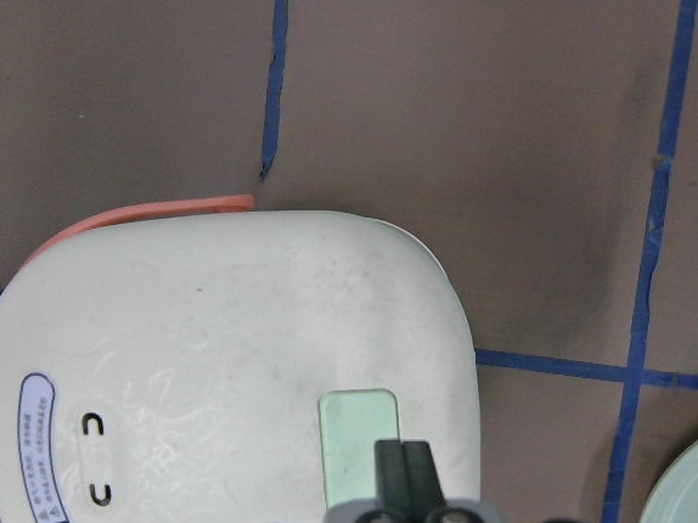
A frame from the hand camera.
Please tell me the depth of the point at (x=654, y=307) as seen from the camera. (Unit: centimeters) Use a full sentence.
The camera sees the point at (x=654, y=307) at a depth of 34 cm.

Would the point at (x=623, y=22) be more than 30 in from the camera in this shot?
No

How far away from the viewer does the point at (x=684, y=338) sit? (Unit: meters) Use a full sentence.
The estimated depth of the point at (x=684, y=338) from the camera is 0.34 m.

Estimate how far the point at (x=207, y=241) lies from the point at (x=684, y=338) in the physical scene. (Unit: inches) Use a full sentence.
Measured point to point, the point at (x=684, y=338) and the point at (x=207, y=241) are 12 in apart.

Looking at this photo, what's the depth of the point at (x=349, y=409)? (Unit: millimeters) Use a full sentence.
The distance from the camera to the point at (x=349, y=409) is 181 mm.

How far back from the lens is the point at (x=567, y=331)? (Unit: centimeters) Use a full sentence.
The point at (x=567, y=331) appears at a camera distance of 35 cm.

